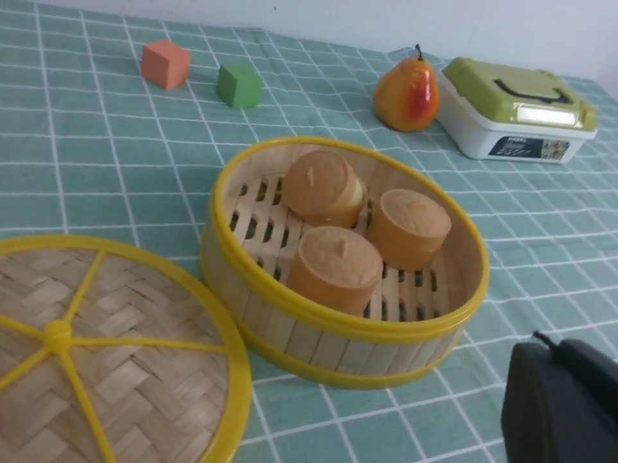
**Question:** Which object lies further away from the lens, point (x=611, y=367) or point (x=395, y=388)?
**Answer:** Point (x=395, y=388).

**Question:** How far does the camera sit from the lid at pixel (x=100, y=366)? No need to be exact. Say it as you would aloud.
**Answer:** Three hundred twenty millimetres.

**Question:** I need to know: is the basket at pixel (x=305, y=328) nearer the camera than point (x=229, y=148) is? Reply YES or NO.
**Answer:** YES.

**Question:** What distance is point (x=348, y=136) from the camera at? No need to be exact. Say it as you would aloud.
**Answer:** Six hundred seventy-five millimetres.

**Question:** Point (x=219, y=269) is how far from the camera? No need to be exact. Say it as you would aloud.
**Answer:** Three hundred ninety millimetres.

